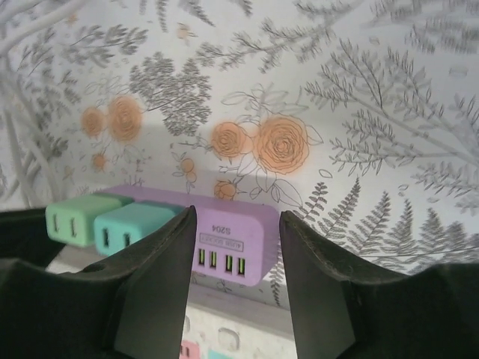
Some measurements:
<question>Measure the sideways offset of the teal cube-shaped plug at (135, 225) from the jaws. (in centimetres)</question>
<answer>6.0 centimetres to the left</answer>
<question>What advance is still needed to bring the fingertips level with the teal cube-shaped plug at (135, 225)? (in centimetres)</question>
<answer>approximately 0.8 centimetres</answer>
